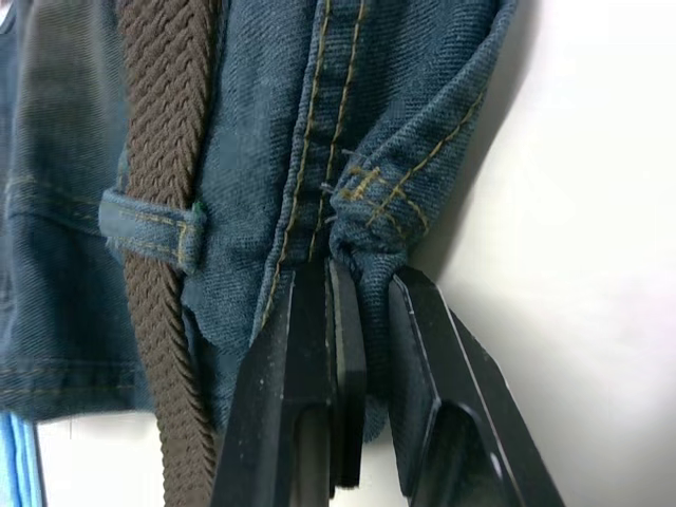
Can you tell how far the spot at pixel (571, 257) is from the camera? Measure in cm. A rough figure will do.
about 8 centimeters
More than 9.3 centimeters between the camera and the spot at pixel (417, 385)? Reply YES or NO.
NO
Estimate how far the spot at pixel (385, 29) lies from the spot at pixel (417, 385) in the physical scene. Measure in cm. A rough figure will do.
about 7 centimeters
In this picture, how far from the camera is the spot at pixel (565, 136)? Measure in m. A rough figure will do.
about 0.08 meters
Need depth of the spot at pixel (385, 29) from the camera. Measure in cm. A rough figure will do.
about 9 centimeters
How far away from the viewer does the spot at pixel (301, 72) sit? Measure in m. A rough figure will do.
about 0.09 meters
